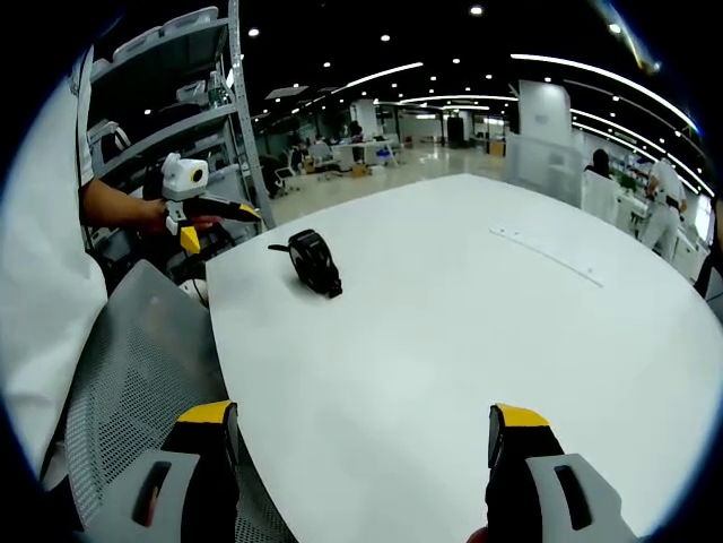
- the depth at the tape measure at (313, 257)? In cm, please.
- 34.4 cm
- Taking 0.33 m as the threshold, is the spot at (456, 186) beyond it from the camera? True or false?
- True
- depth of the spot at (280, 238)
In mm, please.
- 587 mm
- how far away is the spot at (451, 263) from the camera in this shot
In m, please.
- 0.375 m
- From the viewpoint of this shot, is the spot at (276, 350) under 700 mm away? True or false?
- True
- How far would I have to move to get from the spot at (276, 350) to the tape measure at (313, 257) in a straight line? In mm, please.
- 143 mm
